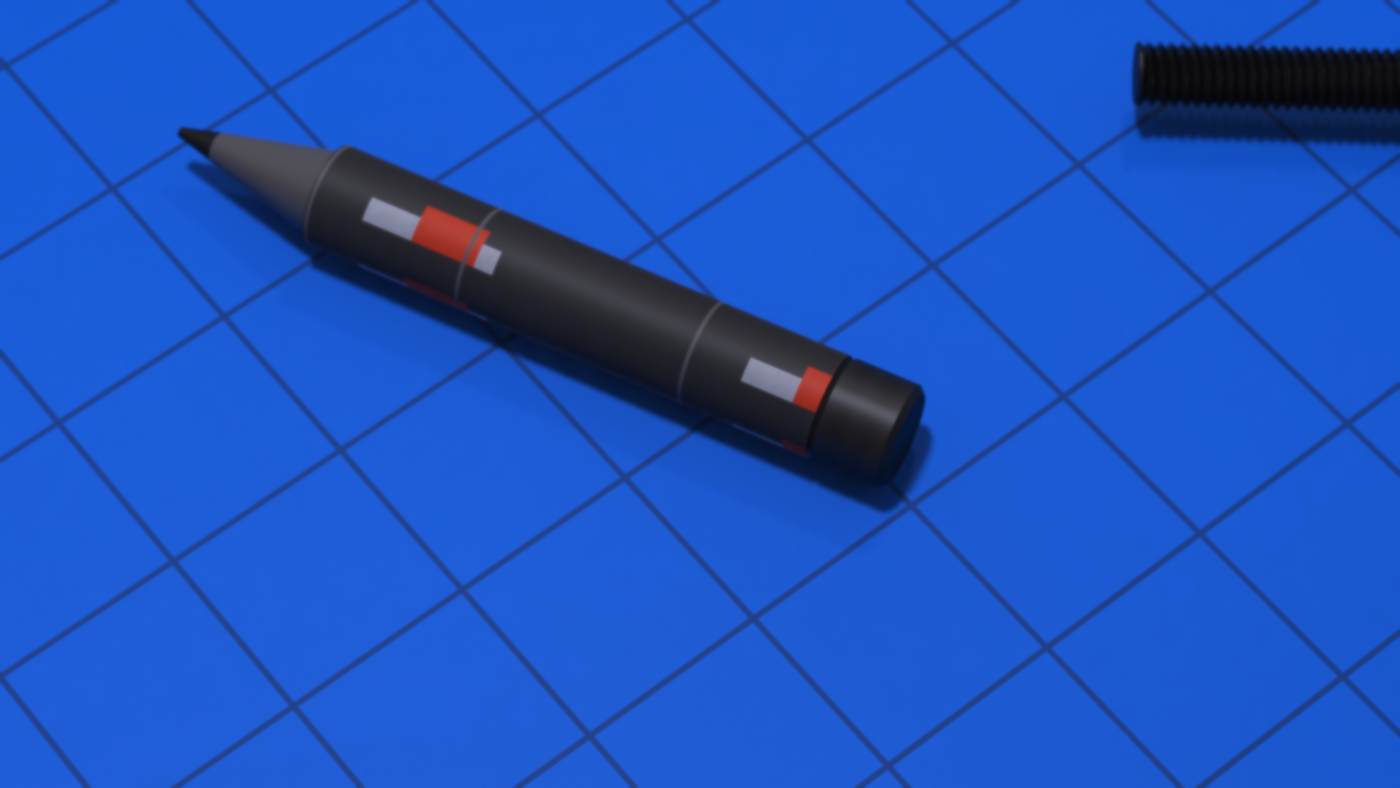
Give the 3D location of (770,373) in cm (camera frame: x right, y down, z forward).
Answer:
(1.0, -0.3, 51.3)

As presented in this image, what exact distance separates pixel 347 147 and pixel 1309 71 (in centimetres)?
14.2

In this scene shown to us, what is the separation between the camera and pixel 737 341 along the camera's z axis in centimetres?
51.5

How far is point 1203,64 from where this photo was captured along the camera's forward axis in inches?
21.41

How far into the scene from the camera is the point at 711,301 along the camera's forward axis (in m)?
0.52

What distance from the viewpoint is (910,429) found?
51.7cm

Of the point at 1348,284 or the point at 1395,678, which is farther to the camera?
the point at 1348,284

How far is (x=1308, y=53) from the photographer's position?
0.54 m

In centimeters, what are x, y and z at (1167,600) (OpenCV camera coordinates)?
(6.5, 2.9, 51.2)

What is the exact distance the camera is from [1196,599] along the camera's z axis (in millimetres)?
512

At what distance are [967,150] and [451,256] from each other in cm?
8.2

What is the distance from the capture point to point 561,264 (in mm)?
522

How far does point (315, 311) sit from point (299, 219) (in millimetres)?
14

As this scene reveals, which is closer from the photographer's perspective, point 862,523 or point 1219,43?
point 862,523

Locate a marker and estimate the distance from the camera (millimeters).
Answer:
[583, 302], 520 millimeters

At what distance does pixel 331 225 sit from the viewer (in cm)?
52.9
